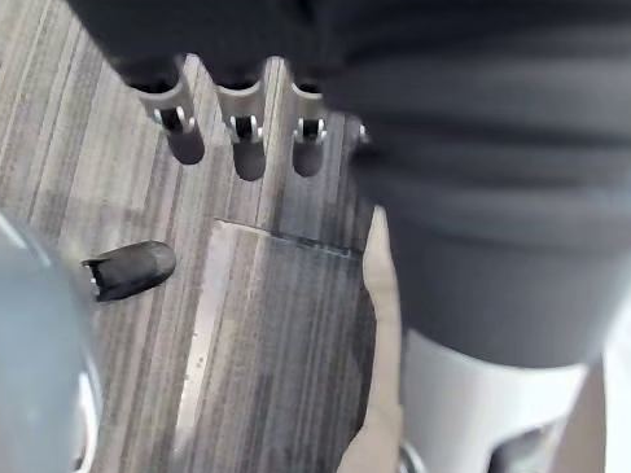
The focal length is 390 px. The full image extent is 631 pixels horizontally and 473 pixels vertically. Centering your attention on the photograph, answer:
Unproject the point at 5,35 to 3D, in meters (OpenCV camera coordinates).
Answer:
(-0.411, -0.267, 0.487)

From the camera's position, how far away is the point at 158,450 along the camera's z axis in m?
0.498

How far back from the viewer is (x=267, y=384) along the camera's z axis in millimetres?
558

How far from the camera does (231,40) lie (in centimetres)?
7.4

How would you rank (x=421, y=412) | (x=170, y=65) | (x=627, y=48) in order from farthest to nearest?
(x=170, y=65), (x=421, y=412), (x=627, y=48)

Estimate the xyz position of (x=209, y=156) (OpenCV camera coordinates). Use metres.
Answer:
(-0.160, -0.120, 0.574)

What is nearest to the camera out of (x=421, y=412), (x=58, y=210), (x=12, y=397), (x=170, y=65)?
(x=421, y=412)

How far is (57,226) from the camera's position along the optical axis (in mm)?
483

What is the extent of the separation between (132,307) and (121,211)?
0.130 meters

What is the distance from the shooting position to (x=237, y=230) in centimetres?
57.4

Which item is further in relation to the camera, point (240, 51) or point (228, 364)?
point (228, 364)

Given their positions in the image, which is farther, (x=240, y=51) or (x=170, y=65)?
(x=170, y=65)

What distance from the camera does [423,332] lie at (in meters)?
0.060

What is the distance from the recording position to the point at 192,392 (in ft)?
1.708

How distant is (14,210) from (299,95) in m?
0.497

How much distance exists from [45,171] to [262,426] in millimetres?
449

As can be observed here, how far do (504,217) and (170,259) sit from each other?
529 millimetres

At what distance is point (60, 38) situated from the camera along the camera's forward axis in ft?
1.678

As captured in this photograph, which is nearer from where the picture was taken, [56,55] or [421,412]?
[421,412]

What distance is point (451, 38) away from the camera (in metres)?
0.043

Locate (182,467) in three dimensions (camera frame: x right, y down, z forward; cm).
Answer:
(-17.5, 30.0, 50.5)

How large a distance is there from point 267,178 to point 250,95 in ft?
1.537

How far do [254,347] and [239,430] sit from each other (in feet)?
0.362
